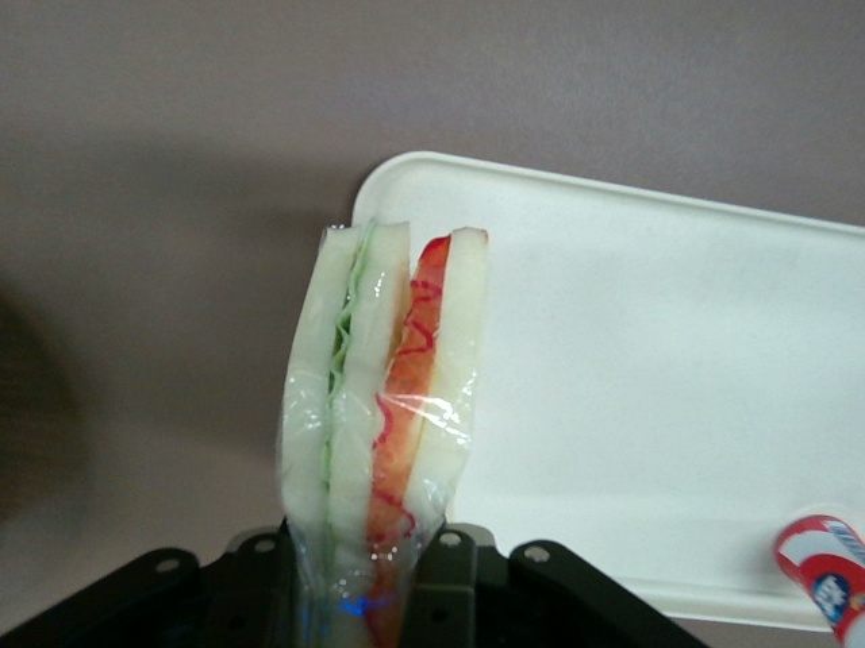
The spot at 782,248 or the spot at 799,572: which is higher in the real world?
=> the spot at 799,572
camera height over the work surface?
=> approximately 27.9 centimeters
